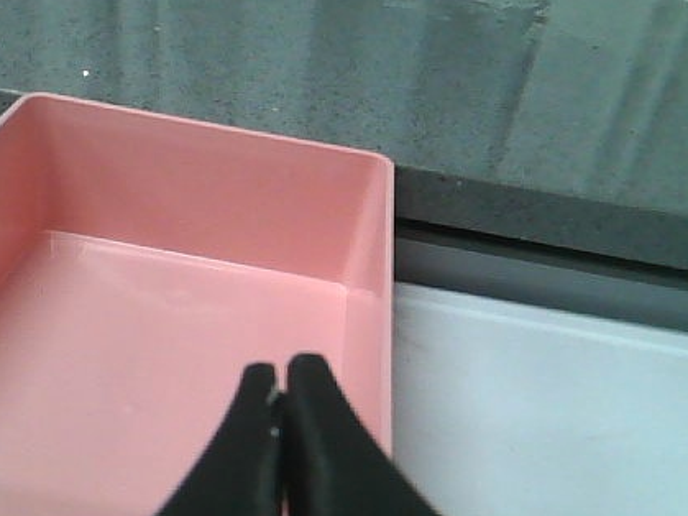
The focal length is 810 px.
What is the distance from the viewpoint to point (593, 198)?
53.5cm

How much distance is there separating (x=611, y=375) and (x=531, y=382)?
0.06 m

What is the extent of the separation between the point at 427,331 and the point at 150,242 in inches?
7.74

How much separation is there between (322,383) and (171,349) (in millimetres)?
383

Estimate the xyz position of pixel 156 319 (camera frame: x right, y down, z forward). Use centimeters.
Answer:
(-11.5, 3.8, 49.2)

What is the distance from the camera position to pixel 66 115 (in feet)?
1.64

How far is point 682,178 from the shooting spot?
1.928 ft

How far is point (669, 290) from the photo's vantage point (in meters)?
0.58

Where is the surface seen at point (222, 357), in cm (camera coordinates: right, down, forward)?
(-7.1, 5.8, 47.5)

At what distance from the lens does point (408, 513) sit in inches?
3.05

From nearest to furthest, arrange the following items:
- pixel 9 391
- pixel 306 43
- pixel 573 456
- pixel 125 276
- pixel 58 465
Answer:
pixel 58 465 → pixel 9 391 → pixel 573 456 → pixel 125 276 → pixel 306 43

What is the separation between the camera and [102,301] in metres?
0.49

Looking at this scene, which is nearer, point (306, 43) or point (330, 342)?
point (330, 342)

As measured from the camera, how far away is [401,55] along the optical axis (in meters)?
0.70

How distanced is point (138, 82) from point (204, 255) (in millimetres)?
132

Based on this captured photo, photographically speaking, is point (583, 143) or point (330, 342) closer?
point (330, 342)

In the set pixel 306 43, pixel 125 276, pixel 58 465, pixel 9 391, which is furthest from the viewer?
pixel 306 43

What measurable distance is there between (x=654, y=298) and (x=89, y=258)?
388 millimetres

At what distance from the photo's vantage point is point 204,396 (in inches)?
17.64

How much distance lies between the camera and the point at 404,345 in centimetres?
52.8

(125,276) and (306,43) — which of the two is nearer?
(125,276)

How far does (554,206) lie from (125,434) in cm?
30.2

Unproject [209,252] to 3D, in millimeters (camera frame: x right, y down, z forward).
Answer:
(-92, -4, 551)
